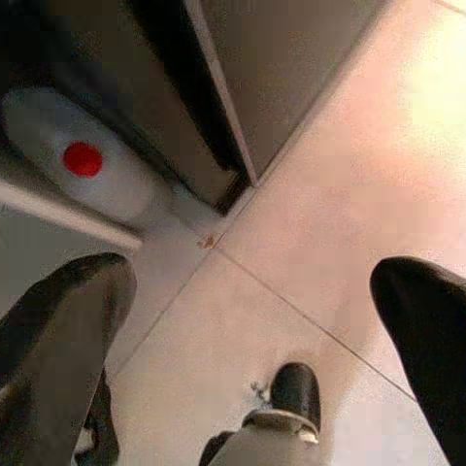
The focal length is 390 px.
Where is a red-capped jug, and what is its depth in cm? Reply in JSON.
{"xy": [90, 171], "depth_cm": 47.2}
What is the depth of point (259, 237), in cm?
64.8
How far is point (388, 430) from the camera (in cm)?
55.8
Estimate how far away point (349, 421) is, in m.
0.57
